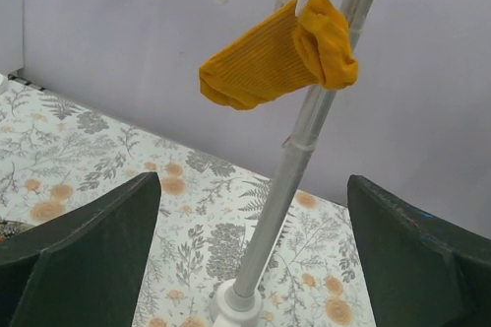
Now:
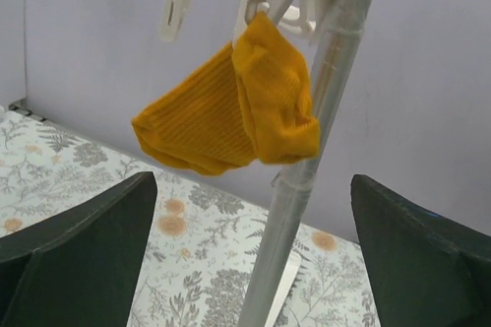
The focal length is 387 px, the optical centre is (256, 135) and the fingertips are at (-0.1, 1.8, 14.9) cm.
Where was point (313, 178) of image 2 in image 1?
[316, 141]
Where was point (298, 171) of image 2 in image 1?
[305, 135]
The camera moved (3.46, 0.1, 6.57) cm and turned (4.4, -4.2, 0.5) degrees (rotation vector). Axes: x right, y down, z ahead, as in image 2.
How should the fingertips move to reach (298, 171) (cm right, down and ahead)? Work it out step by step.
In image 1: (305, 135)
Lens distortion: small
Corrected for the turn = (305, 135) rotated by (-4.4, 4.2, -0.5) degrees = (334, 164)
Disparity in x = 334 - 298 = 36 px
Pixels from centre = 334 - 256 = 78 px
Depth = (focal length × move right - pixels from centre × move ahead) / disparity = (387 × 3.46 - 78 × 6.57) / 36 = (1339.02 - 512.46) / 36 = 826.56 / 36 = 23.0 cm
Right of the camera = (x - centre x) × depth / focal length = (298 - 256) × 23.0 / 387 = 2.5 cm
Down from the camera = (y - centre y) × depth / focal length = (171 - 135) × 23.0 / 387 = 2.1 cm
From the fingertips = (right, down, depth) - fingertips = (2.5, 2.1, 23.0) - (-0.1, 1.8, 14.9) = (2.6, 0.3, 8.1) cm
If I closed now, would that point be between the fingertips? no
